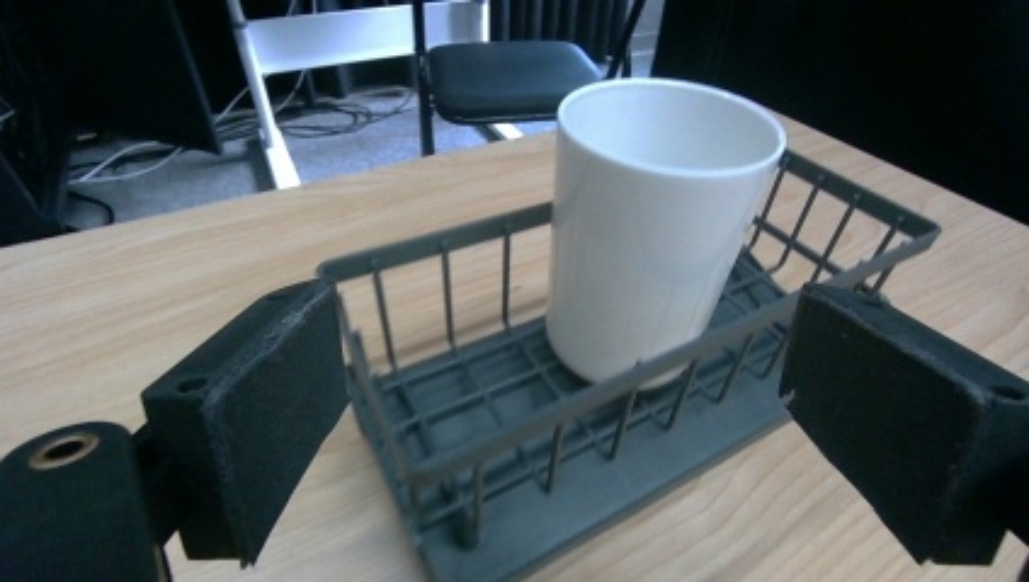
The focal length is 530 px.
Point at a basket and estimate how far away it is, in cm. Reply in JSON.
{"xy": [520, 498], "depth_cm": 20.8}
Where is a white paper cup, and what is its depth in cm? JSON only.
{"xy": [671, 146], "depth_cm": 20.2}
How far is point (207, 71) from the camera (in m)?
1.683
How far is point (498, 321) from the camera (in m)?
0.308
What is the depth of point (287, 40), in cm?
152.1
